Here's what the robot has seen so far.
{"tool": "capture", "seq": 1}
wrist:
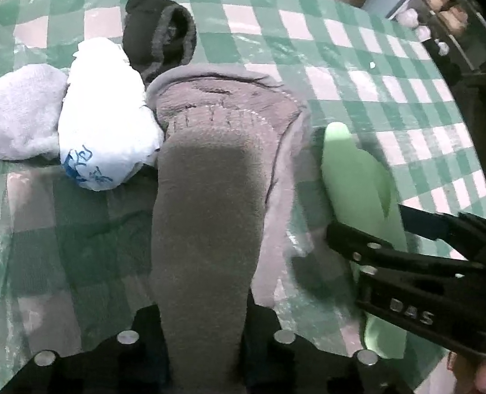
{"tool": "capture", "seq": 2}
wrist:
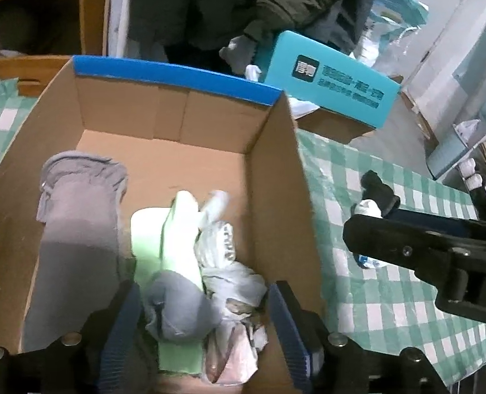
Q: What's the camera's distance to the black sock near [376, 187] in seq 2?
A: 15.0 inches.
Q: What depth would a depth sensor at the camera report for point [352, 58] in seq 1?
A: 10.1 inches.
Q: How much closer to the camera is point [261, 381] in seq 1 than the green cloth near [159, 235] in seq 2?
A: 7.8 inches.
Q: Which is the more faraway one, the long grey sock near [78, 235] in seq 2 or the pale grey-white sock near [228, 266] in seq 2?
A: The pale grey-white sock.
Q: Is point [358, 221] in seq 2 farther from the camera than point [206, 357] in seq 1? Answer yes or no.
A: Yes.
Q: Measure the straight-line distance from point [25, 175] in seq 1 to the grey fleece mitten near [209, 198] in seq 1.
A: 4.3 inches.
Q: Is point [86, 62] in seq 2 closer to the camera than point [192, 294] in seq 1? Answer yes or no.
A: No.
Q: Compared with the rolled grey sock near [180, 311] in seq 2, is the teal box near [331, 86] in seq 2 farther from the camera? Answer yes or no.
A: Yes.
